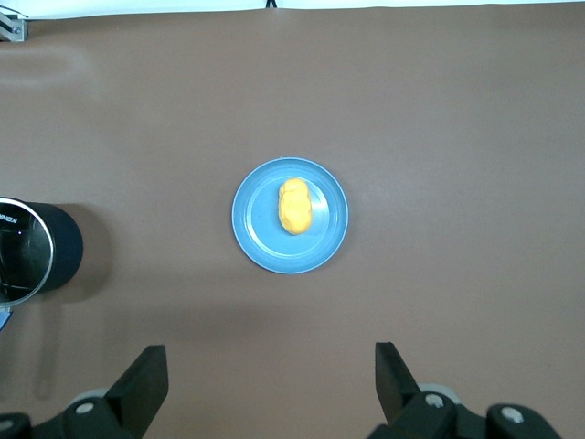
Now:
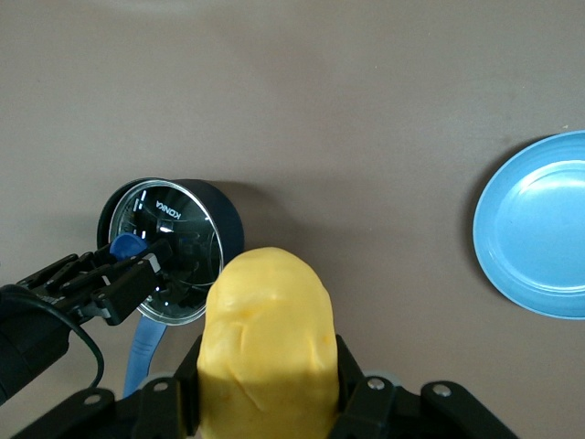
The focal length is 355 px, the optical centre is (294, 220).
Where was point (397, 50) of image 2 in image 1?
[179, 112]
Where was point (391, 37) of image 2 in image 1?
[175, 103]
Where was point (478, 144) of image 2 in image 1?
[234, 167]
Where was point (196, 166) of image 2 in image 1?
[43, 194]
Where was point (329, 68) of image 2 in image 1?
[138, 123]
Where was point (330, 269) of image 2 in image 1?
[148, 260]
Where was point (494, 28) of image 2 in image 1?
[234, 99]
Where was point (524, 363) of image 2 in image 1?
[282, 309]
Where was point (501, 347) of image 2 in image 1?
[266, 300]
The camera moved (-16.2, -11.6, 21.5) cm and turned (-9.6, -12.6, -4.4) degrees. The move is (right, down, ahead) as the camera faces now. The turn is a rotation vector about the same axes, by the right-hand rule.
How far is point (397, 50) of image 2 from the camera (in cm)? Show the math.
In image 1: (179, 112)
Lens distortion: small
Corrected for the turn = (179, 112) rotated by (9.6, 12.6, 4.4) degrees = (267, 43)
Shift in x = 267 − 397 = -130 px
Pixels from centre = 267 − 294 = -27 px
Depth = (focal length × move right − pixels from centre × move ahead) ÷ shift = (355 × (-16.2) − (-27) × 21.5) ÷ (-130) = (-5751 − (-580.5)) ÷ (-130) = -5170.5 ÷ (-130) = 39.8 cm
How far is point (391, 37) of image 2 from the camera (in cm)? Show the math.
In image 1: (175, 103)
Lens distortion: small
Corrected for the turn = (175, 103) rotated by (9.6, 12.6, 4.4) degrees = (263, 34)
Shift in x = 263 − 391 = -128 px
Pixels from centre = 263 − 294 = -31 px
Depth = (focal length × move right − pixels from centre × move ahead) ÷ shift = (355 × (-16.2) − (-31) × 21.5) ÷ (-128) = (-5751 − (-666.5)) ÷ (-128) = -5084.5 ÷ (-128) = 39.7 cm
